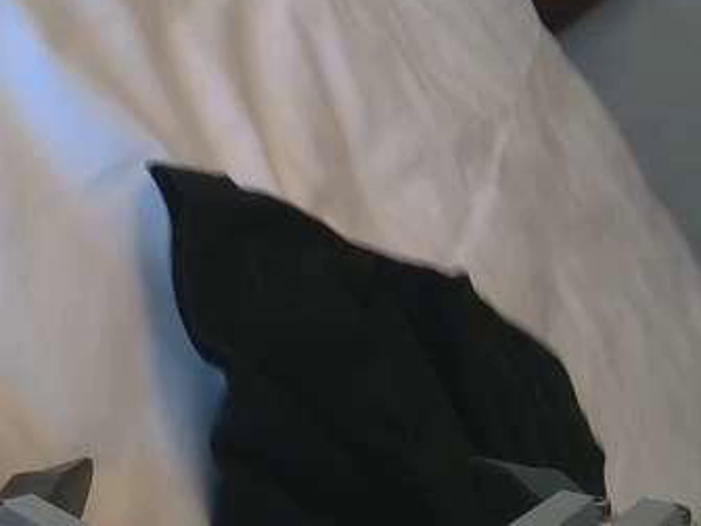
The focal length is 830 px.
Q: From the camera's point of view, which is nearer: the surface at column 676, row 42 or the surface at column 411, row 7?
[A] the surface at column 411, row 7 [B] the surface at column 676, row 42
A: A
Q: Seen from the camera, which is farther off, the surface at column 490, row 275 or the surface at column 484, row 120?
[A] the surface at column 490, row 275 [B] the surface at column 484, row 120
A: B
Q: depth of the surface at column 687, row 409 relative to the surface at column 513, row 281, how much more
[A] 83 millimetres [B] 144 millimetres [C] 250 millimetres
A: C
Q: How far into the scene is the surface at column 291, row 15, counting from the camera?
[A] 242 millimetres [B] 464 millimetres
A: B
